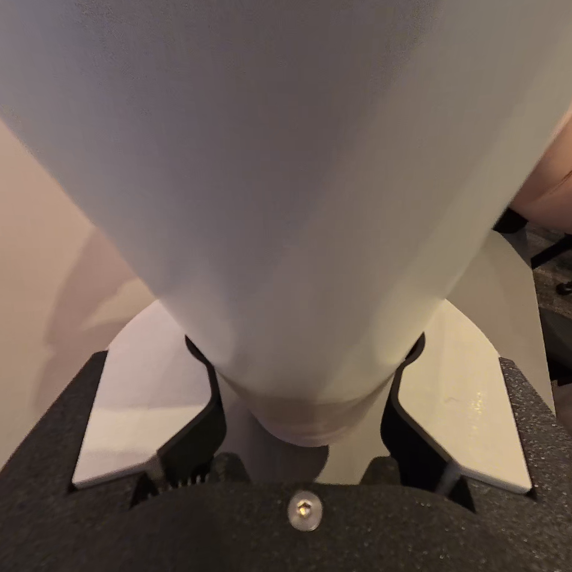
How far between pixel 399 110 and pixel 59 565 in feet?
0.257

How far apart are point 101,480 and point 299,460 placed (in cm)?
14.3

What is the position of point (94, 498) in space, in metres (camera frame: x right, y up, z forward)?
(-0.033, -0.038, 0.055)

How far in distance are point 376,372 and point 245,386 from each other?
3.7cm

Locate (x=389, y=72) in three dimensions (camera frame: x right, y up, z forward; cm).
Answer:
(1.1, 2.1, 3.0)

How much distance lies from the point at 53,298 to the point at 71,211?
0.061 metres

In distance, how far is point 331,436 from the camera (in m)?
0.115

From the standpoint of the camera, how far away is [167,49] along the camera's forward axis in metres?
0.031

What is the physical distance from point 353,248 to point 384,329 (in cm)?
2.6

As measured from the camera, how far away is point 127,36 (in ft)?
0.102

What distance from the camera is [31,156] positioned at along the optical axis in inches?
8.73

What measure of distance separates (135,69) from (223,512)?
0.061 metres

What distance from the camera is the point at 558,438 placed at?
59 mm

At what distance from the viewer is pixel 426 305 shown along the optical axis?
63mm

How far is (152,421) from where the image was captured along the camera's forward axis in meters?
0.068

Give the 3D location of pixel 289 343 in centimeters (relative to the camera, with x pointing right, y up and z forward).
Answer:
(0.2, -1.3, 6.4)

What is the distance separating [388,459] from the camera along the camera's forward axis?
0.188ft

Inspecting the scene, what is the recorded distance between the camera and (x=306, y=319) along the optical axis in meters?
0.057
